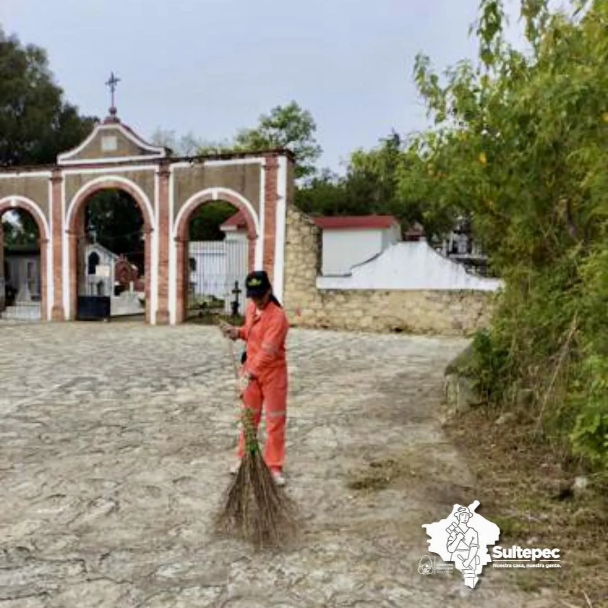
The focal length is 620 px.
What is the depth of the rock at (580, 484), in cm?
374.4
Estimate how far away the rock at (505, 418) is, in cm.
527.0
